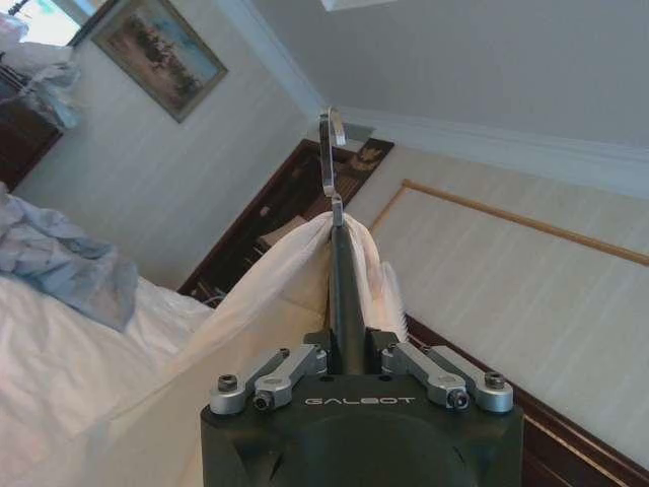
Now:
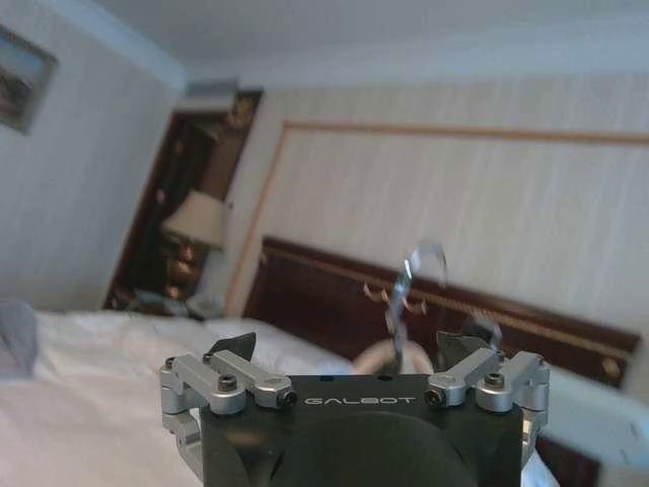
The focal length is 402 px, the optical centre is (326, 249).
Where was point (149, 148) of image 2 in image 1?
[271, 166]
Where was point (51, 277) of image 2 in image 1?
[148, 250]
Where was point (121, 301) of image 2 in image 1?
[201, 294]
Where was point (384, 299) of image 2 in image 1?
hidden
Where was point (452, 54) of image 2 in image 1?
[604, 162]
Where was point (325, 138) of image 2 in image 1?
[441, 205]
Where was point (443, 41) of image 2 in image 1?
[597, 146]
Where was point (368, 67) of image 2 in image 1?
[506, 151]
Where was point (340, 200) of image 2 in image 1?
[438, 269]
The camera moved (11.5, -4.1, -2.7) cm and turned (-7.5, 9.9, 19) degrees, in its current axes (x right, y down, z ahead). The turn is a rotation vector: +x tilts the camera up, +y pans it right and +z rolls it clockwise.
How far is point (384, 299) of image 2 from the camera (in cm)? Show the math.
Match in image 1: hidden, so can't triangulate
Depth: about 201.0 cm
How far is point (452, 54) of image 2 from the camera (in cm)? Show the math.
Match in image 1: (604, 162)
Lens distortion: small
Corrected for the turn = (604, 162) rotated by (7.5, -9.9, -19) degrees = (475, 44)
Shift in x = 475 - 452 = 23 px
Pixels from centre = 475 - 326 = 149 px
Depth = (focal length * move right - pixels from centre * move ahead) / shift = (402 * 11.5 - 149 * (-2.7)) / 23 = (4623 - (-402.3)) / 23 = 5025.3 / 23 = 218.5 cm
